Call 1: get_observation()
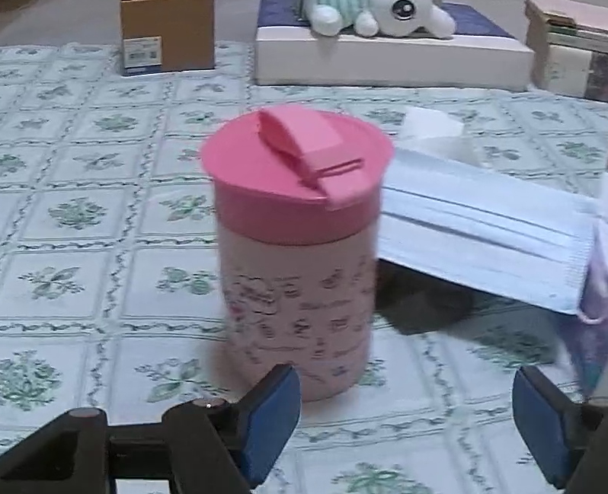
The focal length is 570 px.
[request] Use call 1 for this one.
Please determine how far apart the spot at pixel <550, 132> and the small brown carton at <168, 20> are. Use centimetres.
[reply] 48.6cm
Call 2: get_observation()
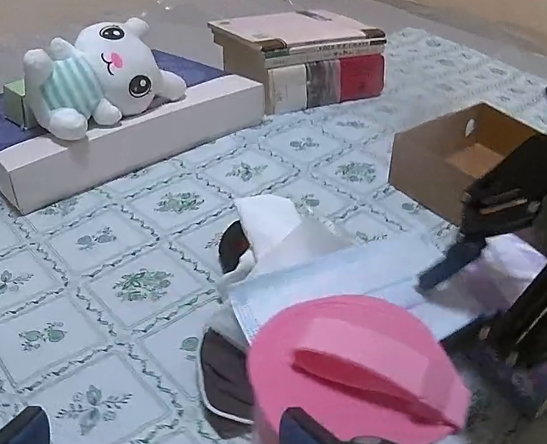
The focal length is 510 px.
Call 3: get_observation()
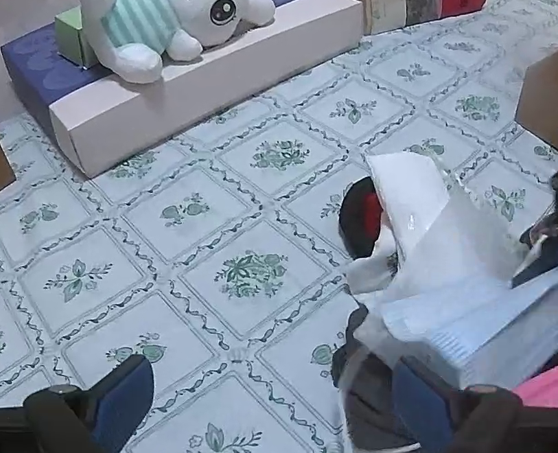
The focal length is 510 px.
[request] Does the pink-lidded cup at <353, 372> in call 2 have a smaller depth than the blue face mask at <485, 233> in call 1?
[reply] Yes
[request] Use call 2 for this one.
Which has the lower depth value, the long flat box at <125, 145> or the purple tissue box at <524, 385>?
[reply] The purple tissue box
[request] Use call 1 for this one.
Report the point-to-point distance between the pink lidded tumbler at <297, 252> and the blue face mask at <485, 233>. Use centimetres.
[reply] 14.4cm
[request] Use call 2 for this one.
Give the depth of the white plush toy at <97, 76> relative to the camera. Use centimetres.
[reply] 53.7cm
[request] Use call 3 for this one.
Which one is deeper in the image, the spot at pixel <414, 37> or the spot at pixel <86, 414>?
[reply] The spot at pixel <414, 37>
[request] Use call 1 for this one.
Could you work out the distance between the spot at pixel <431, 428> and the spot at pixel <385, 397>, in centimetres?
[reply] 3.3cm
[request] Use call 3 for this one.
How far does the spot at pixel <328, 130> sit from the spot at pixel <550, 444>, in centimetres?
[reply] 41.0cm
